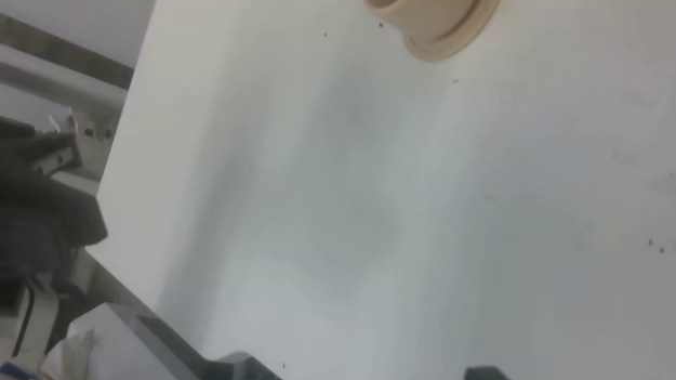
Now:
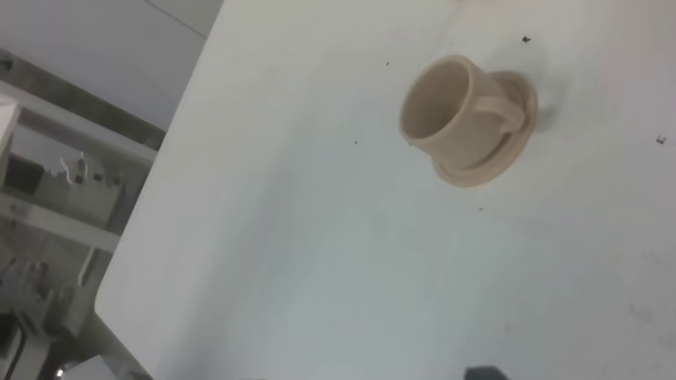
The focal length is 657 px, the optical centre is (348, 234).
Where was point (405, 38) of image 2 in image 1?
out of view
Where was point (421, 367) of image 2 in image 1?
[403, 251]
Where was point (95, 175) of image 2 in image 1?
[86, 131]
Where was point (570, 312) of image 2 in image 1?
[552, 171]
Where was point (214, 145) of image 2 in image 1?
[185, 63]
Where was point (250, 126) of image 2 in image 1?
[219, 36]
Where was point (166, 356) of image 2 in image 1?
[155, 281]
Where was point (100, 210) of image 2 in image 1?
[94, 165]
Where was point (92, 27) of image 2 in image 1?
out of view
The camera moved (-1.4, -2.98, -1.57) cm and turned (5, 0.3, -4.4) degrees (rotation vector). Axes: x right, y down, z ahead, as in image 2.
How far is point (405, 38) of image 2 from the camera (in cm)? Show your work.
Match in image 1: out of view, so can't triangulate
Estimated depth ≈ 46.8 cm
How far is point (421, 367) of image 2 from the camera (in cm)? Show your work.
Match in image 1: (403, 251)
Lens distortion: small
With the camera's turn undone = (403, 251) rotated by (-5, -0.3, 4.4) degrees = (396, 313)
Parallax in y = 313 − 367 = -54 px
Pixels from centre = 313 − 234 = 79 px
Depth = (focal length × move down − pixels from centre × move ahead) / parallax = (657 × (-2.98) − 79 × (-1.57)) / (-54) = (-1957.86 − (-124.03)) / (-54) = -1833.83 / (-54) = 34.0 cm
